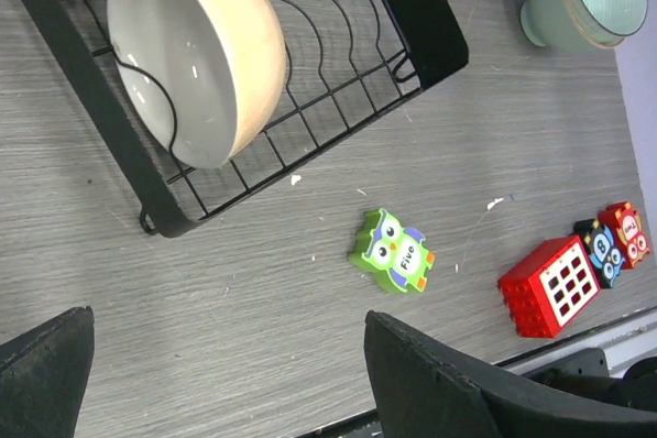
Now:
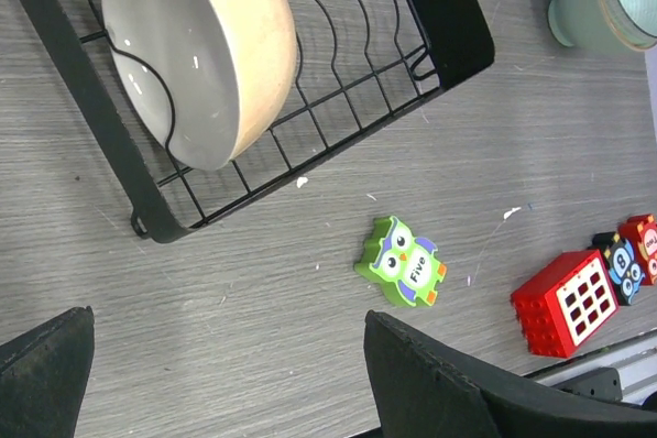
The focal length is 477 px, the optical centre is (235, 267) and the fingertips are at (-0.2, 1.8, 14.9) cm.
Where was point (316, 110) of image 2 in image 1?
[306, 113]
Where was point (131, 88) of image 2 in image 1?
[135, 98]
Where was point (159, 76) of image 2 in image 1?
[161, 86]
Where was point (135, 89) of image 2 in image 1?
[139, 99]
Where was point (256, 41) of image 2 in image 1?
[249, 51]
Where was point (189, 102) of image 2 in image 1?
[189, 109]
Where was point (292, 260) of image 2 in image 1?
[289, 252]
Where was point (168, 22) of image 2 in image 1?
[168, 37]
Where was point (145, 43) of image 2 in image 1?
[148, 57]
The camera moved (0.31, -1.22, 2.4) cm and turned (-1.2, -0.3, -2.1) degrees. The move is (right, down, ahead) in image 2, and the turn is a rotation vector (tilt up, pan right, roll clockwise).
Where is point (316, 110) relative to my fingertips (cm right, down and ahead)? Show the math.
In image 1: (306, 113)
Lens distortion: small
With the camera's turn undone = (306, 113) rotated by (1.2, 0.3, 2.1) degrees = (315, 105)
Disparity in y = 105 - 110 = -5 px, too small to triangulate
Estimated depth ≈ 34.8 cm
Right of the camera = (x - centre x) · depth / focal length = (316 - 235) · 34.8 / 477 = 5.9 cm
Down from the camera = (y - centre y) · depth / focal length = (110 - 267) · 34.8 / 477 = -11.5 cm
Offset = (right, down, depth) - fingertips = (5.9, -11.5, 34.8) - (-0.2, 1.8, 14.9) = (6.1, -13.3, 19.9) cm
Would the fingertips close on that exact spot? no
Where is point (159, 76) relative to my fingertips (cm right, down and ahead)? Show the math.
In image 1: (161, 86)
Lens distortion: small
With the camera's turn undone = (161, 86) rotated by (1.2, 0.3, 2.1) degrees = (170, 72)
Disparity in x = 170 - 159 = 11 px
Pixels from centre = 170 - 235 = -65 px
Depth = (focal length · move right - pixels from centre · move ahead) / disparity = (477 · 0.31 - (-65) · 2.4) / 11 = (147.87 - (-156)) / 11 = 303.87 / 11 = 27.6 cm
Right of the camera = (x - centre x) · depth / focal length = (159 - 235) · 27.6 / 477 = -4.4 cm
Down from the camera = (y - centre y) · depth / focal length = (76 - 267) · 27.6 / 477 = -11.1 cm
Offset = (right, down, depth) - fingertips = (-4.4, -11.1, 27.6) - (-0.2, 1.8, 14.9) = (-4.2, -12.9, 12.7) cm
Would the fingertips close on that exact spot? no
